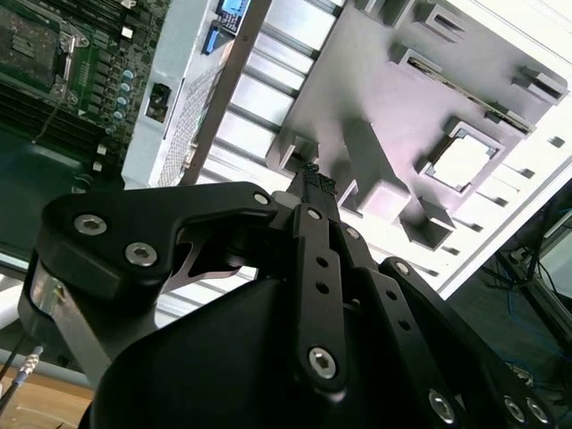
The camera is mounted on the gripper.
[request] Find the distance between the cpu located at (462, 161) and the camera.
A: 6.7 in
B: 13.8 in
[reply] B
[request] What is the distance between the camera and the surface at (77, 323)?
A: 2.8 in
B: 4.5 in
[reply] A
[request] How much farther into the scene does the surface at (516, 248) lie than the surface at (426, 127)?
A: 41.2 in
B: 252.9 in
C: 75.4 in
D: 138.1 in
[reply] A
[request] Which one's nearer, the surface at (93, 255) or the surface at (226, 265)?
A: the surface at (93, 255)
B: the surface at (226, 265)
[reply] A
[request] How far does the surface at (516, 385) lie from the point of view of this shot?
A: 1.8 in
B: 0.5 in
C: 3.3 in
D: 1.0 in
[reply] C
[request] Give an estimate of the distance between the surface at (226, 265) and the cpu located at (462, 161).
A: 25.2 in
B: 12.4 in
[reply] B
